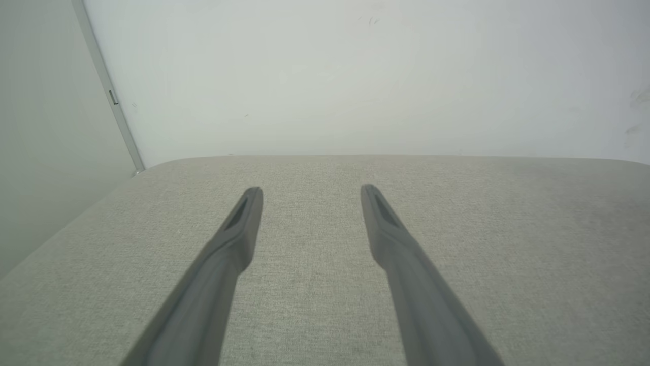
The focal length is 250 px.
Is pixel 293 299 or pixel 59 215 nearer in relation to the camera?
pixel 293 299

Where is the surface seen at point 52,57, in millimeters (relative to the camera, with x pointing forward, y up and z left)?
(487, 250, 570)

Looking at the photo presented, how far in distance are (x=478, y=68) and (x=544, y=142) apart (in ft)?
0.981

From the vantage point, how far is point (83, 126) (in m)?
0.567

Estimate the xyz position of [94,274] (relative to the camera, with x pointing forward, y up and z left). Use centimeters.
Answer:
(25.2, -10.4, 24.1)

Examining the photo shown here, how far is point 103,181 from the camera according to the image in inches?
24.72

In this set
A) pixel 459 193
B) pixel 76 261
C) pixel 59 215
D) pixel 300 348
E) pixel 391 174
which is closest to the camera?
pixel 300 348

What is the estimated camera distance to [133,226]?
0.320m

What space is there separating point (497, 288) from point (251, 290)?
230mm

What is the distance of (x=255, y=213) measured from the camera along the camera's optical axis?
9.4 cm

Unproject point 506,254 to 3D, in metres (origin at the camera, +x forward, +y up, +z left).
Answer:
(0.259, -0.084, -0.194)

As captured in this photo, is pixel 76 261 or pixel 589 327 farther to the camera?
pixel 76 261

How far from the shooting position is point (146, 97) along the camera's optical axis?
2.157 ft

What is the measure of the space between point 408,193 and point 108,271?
0.376m

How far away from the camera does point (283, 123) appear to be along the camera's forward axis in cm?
67.5

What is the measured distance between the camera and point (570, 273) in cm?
23.5

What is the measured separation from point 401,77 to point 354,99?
0.125 meters

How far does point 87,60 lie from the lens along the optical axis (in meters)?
0.566

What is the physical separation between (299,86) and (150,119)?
0.438 metres

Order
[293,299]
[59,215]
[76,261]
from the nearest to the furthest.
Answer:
[293,299]
[76,261]
[59,215]

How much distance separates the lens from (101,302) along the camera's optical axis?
0.223m

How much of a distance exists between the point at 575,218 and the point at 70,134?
3.084ft

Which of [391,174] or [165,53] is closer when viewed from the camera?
[391,174]
